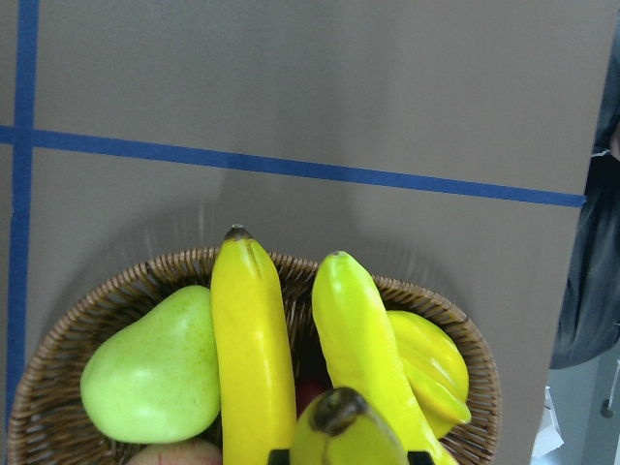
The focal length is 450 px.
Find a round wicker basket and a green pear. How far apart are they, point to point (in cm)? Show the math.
Round wicker basket: at (50, 426), depth ~ 26.0 cm
Green pear: at (149, 385), depth ~ 22.6 cm
Gap in the image plane ~ 7.9 cm
Depth gap = 26.0 - 22.6 = 3.4 cm
Straight-line distance = sqrt(gap in the image plane**2 + depth gap**2) = sqrt(7.9**2 + 3.4**2) = 8.6 cm
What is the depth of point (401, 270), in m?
0.333
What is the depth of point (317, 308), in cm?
22.8
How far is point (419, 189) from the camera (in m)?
0.327
